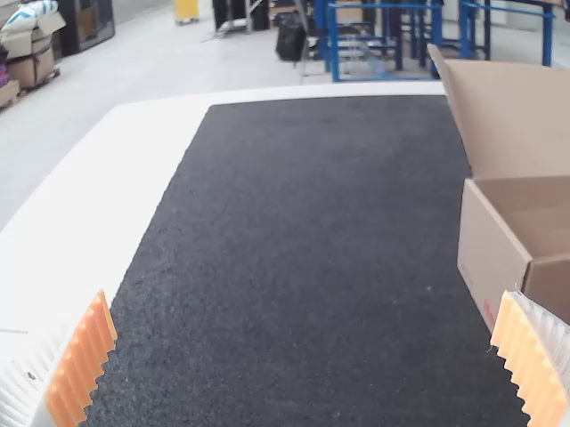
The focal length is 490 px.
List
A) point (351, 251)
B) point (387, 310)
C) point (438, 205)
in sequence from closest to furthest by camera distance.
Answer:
point (387, 310) < point (351, 251) < point (438, 205)

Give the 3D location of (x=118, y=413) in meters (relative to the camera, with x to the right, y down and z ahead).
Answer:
(-0.135, 0.137, 0.305)

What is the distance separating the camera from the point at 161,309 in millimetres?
408

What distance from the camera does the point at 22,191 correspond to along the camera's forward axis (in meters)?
2.55

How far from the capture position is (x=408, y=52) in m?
4.80

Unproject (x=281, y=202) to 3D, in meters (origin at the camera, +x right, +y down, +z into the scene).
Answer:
(-0.029, -0.023, 0.562)

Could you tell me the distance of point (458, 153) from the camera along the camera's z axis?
0.66 metres

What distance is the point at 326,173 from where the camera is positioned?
2.030ft

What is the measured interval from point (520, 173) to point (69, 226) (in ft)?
1.68

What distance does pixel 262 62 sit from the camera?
15.540 feet

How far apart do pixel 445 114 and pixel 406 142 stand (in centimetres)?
16.2

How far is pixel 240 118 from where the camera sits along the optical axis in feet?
2.75

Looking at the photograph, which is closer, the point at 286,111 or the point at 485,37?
the point at 286,111

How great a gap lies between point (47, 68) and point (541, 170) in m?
6.36

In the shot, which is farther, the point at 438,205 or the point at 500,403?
the point at 438,205

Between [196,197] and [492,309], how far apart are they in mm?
377

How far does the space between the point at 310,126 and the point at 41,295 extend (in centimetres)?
49.9

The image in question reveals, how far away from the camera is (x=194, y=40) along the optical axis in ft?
21.37

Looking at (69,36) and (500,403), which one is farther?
(69,36)

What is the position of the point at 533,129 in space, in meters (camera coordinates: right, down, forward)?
(0.212, -0.088, 0.411)

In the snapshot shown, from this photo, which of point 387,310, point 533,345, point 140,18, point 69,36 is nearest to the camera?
point 533,345

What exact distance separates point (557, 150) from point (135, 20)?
9637 mm

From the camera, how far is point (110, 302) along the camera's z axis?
417mm
